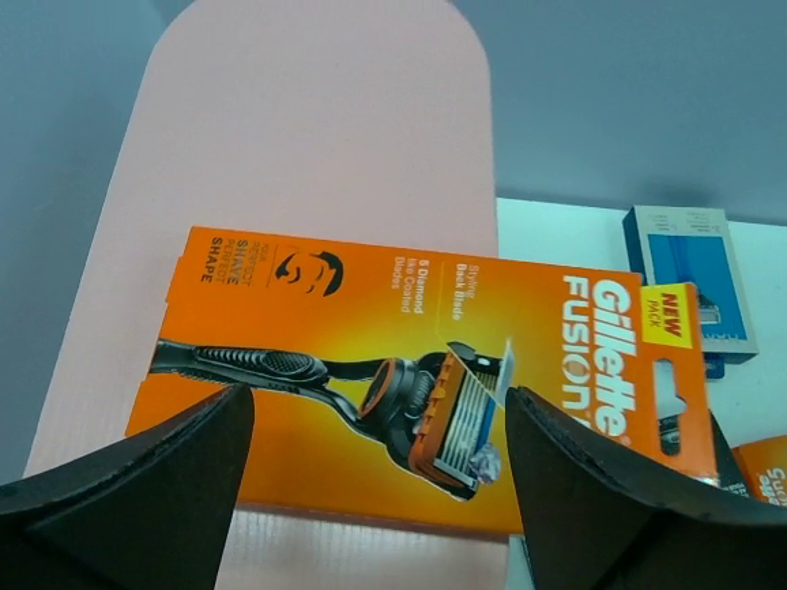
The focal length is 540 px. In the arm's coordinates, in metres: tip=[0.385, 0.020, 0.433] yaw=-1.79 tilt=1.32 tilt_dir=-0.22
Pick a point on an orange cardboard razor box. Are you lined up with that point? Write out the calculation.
Orange cardboard razor box: at (379, 357)
Where the gripper would land, going straight down: (382, 423)
Offset right in the picture ≈ -0.002 m
Offset up in the picture ≈ 0.023 m
Picture right, in the arm's axes = (cos(yaw), sin(yaw)) = (cos(-1.79), sin(-1.79)) = (-0.217, -0.976)
Picture up, in the arm's axes = (-sin(yaw), cos(yaw)) = (0.976, -0.217)
Move = offset right × picture right + offset up × picture up = -0.002 × (-0.217, -0.976) + 0.023 × (0.976, -0.217) = (0.023, -0.003) m
Goal = tip + move = (0.385, 0.020) + (0.023, -0.003) = (0.408, 0.017) m
Length of the move = √(0.023² + (-0.003)²) = 0.023 m
Lined up (within 0.02 m)? 0.023 ≥ 0.02, so no
